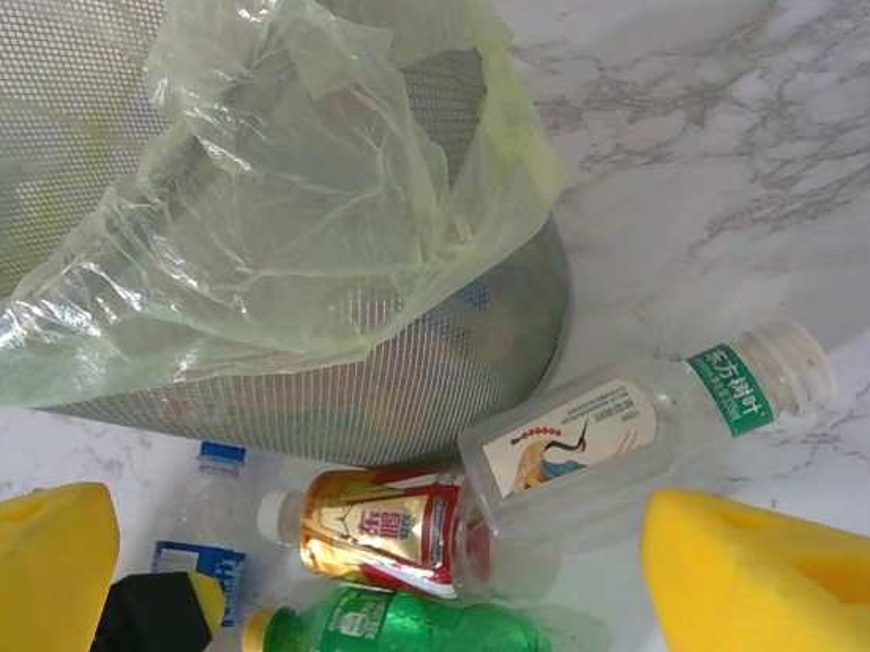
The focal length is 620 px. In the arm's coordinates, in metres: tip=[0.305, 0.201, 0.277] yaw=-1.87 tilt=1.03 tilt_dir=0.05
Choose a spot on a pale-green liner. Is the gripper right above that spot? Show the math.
Pale-green liner: at (311, 164)
Spot straight below the gripper: (652, 590)
Error right in the image ≈ -0.012 m
Error up in the image ≈ 0.067 m
Image right, in the arm's axes = (cos(yaw), sin(yaw)) = (cos(-1.87), sin(-1.87)) = (-0.295, -0.956)
Image up, in the arm's axes = (-sin(yaw), cos(yaw)) = (0.956, -0.295)
Move = error right × image right + error up × image up = -0.012 × (-0.295, -0.956) + 0.067 × (0.956, -0.295) = (0.068, -0.008) m
Target = tip + move = (0.305, 0.201) + (0.068, -0.008) = (0.373, 0.193) m
Distance to move = √(0.068² + (-0.008)²) = 0.068 m
Lined up (within 0.02 m)? 0.068 ≥ 0.02, so no
